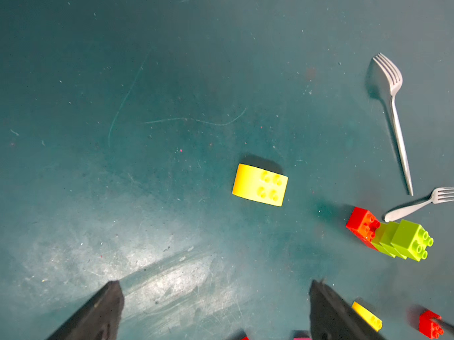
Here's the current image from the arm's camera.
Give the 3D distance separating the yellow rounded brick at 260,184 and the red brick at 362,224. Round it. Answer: About 18 cm
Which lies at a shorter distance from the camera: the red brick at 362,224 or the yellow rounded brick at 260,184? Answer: The yellow rounded brick
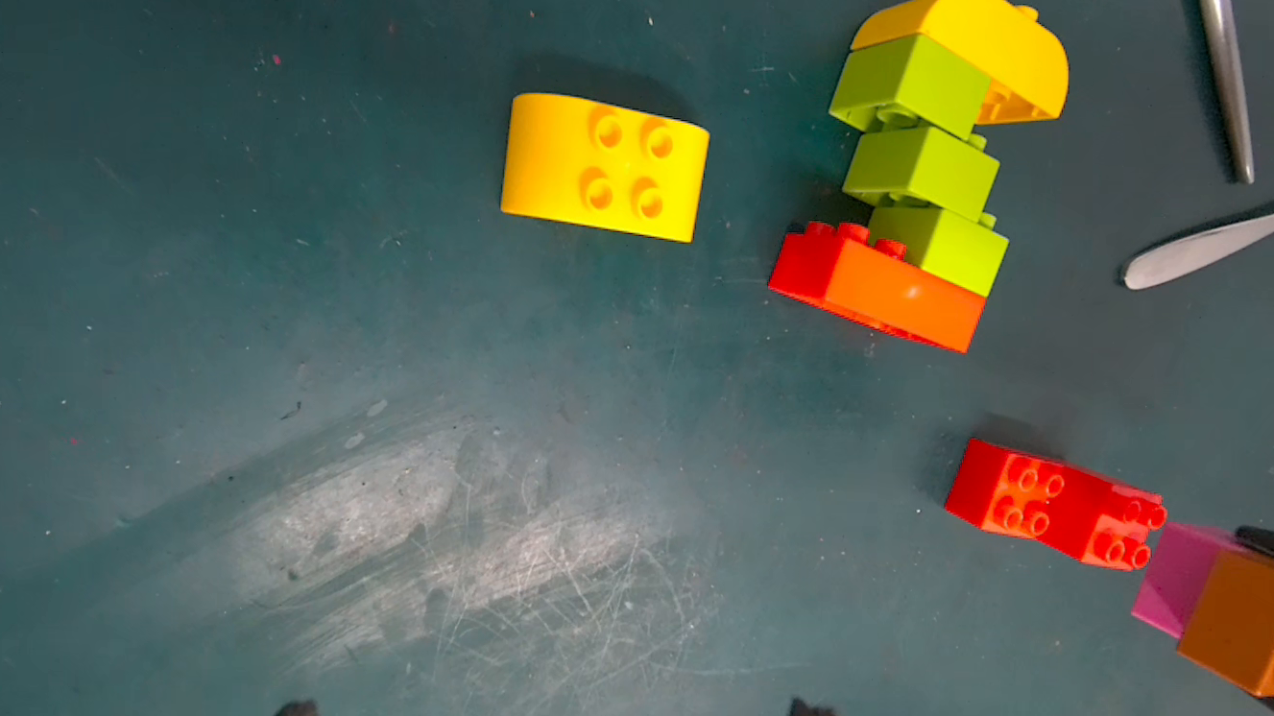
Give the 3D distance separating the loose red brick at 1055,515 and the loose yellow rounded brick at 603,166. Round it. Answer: About 24 cm
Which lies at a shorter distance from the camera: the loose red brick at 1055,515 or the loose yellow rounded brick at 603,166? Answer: The loose yellow rounded brick
